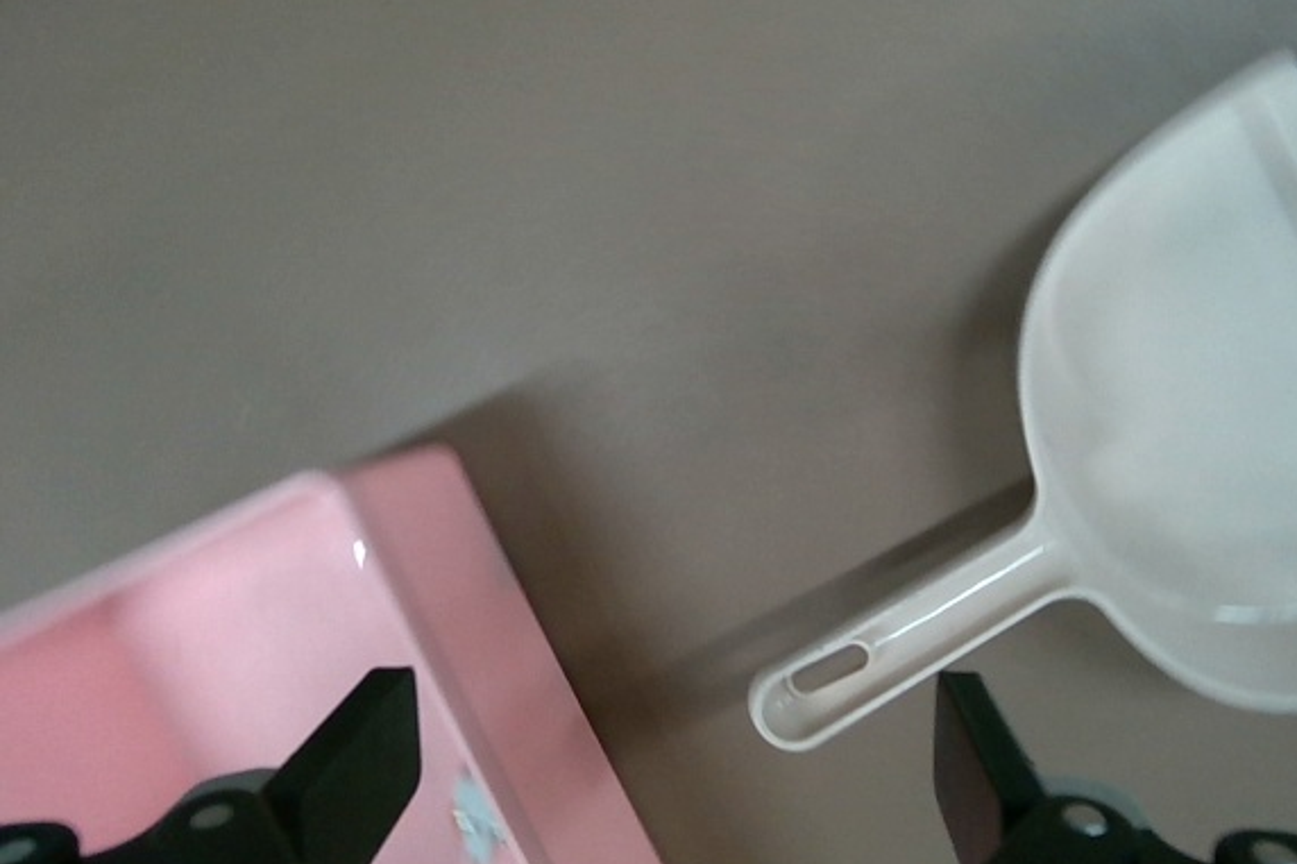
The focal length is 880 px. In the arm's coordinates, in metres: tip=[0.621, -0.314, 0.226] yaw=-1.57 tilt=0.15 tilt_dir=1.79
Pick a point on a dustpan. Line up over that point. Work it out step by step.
Dustpan: pixel (1236, 436)
Where the gripper would land: (786, 467)
Gap right in the image ≈ 0.187 m
Gap up in the image ≈ 0.015 m
Image right, in the arm's axes = (cos(yaw), sin(yaw)) = (cos(-1.57), sin(-1.57)) = (0.001, -1.000)
Image up, in the arm's axes = (-sin(yaw), cos(yaw)) = (1.000, 0.001)
Move = gap right × image right + gap up × image up = 0.187 × (0.001, -1.000) + 0.015 × (1.000, 0.001) = (0.015, -0.187) m
Target = tip + move = (0.621, -0.314) + (0.015, -0.187) = (0.636, -0.501) m
Length of the move = √(0.015² + (-0.187)²) = 0.188 m
Lined up to begin with (within 0.02 m)? 0.188 ≥ 0.02, so no
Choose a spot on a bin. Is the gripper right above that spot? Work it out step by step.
Bin: pixel (252, 620)
Where the gripper would land: (786, 467)
Gap right in the image ≈ -0.271 m
Gap up in the image ≈ -0.082 m
Image right, in the arm's axes = (cos(yaw), sin(yaw)) = (cos(-1.57), sin(-1.57)) = (0.001, -1.000)
Image up, in the arm's axes = (-sin(yaw), cos(yaw)) = (1.000, 0.001)
Move = gap right × image right + gap up × image up = -0.271 × (0.001, -1.000) + (-0.082) × (1.000, 0.001) = (-0.082, 0.271) m
Target = tip + move = (0.621, -0.314) + (-0.082, 0.271) = (0.539, -0.043) m
Length of the move = √((-0.082)² + 0.271²) = 0.283 m
Lined up (within 0.02 m)? 0.283 ≥ 0.02, so no
